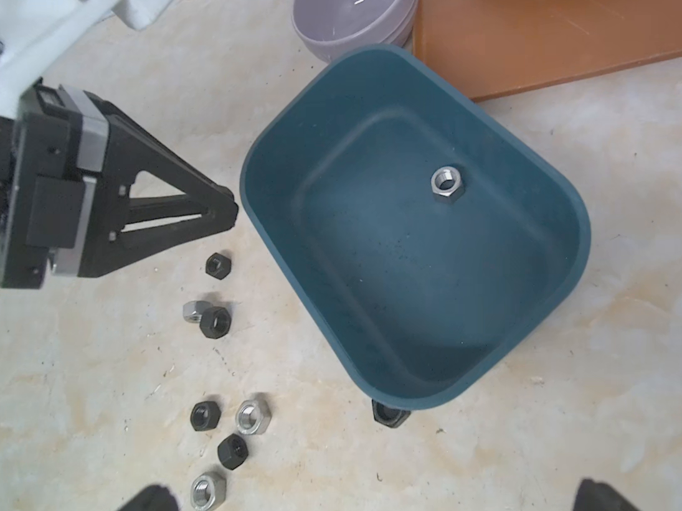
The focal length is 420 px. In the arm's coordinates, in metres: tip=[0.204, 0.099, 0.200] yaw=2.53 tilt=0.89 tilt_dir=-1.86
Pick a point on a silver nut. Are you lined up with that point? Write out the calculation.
Silver nut: pixel (255, 414)
Going straight down, the gripper lands at: (490, 451)
Gap right in the image ≈ -0.175 m
Gap up in the image ≈ 0.020 m
Image right, in the arm's axes = (cos(yaw), sin(yaw)) = (cos(2.53), sin(2.53)) = (-0.819, 0.574)
Image up, in the arm's axes = (-sin(yaw), cos(yaw)) = (-0.574, -0.819)
Move = gap right · image right + gap up · image up = -0.175 · (-0.819, 0.574) + 0.020 · (-0.574, -0.819) = (0.132, -0.117) m
Goal = tip + move = (0.204, 0.099) + (0.132, -0.117) = (0.336, -0.018) m
Length of the move = √(0.132² + (-0.117)²) = 0.176 m
Lined up (within 0.02 m)? 0.176 ≥ 0.02, so no
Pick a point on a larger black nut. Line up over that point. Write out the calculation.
Larger black nut: pixel (217, 266)
Going straight down, the gripper lands at: (490, 451)
Gap right in the image ≈ -0.229 m
Gap up in the image ≈ 0.138 m
Image right, in the arm's axes = (cos(yaw), sin(yaw)) = (cos(2.53), sin(2.53)) = (-0.819, 0.574)
Image up, in the arm's axes = (-sin(yaw), cos(yaw)) = (-0.574, -0.819)
Move = gap right · image right + gap up · image up = -0.229 · (-0.819, 0.574) + 0.138 · (-0.574, -0.819) = (0.108, -0.244) m
Goal = tip + move = (0.204, 0.099) + (0.108, -0.244) = (0.312, -0.145) m
Length of the move = √(0.108² + (-0.244)²) = 0.267 m
Lined up before moving (within 0.02 m)? 0.267 ≥ 0.02, so no
